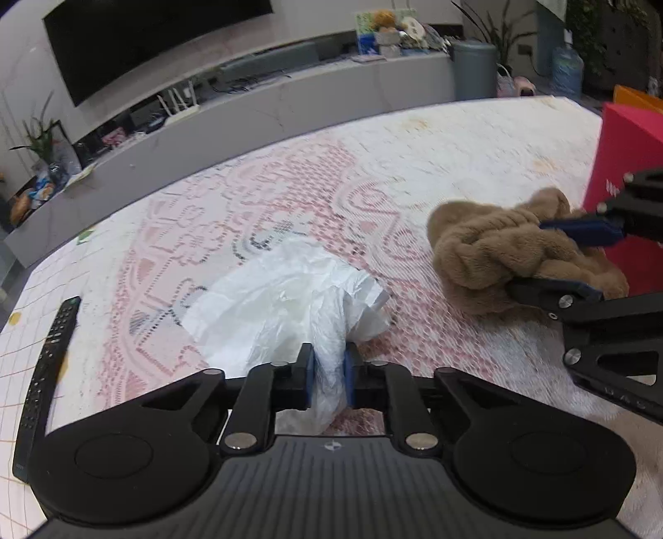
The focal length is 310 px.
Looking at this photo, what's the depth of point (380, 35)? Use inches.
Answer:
About 49.4 in
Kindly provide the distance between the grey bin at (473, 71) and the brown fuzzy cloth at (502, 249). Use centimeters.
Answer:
About 158.8 cm
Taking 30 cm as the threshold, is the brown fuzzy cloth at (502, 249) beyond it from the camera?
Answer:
No
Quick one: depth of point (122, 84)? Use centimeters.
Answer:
About 113.3 cm
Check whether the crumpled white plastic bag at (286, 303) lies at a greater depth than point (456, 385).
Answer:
Yes
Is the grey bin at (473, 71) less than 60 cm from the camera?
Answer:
No
